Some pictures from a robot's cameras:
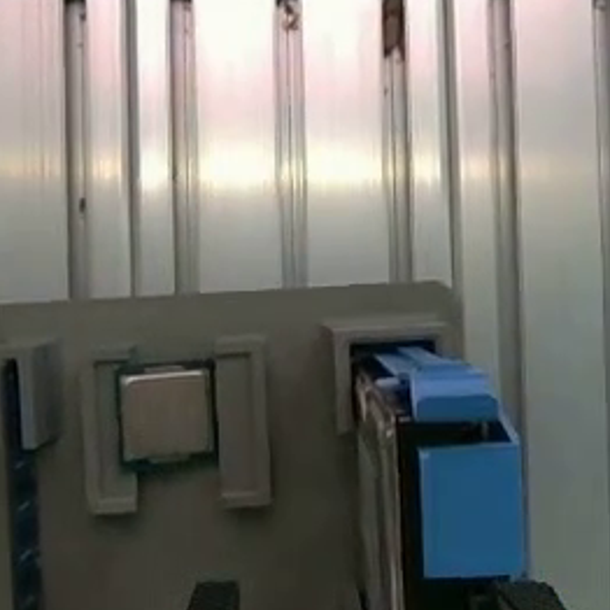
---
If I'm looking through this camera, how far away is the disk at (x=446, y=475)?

~7.2 inches

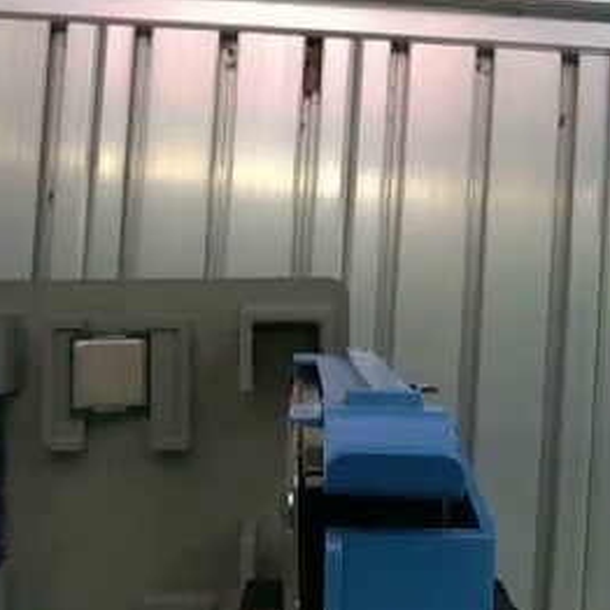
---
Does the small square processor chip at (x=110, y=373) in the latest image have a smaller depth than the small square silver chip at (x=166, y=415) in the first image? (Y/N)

N

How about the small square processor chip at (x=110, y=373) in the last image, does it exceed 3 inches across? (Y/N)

N

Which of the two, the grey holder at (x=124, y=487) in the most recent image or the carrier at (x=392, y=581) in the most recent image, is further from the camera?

the grey holder

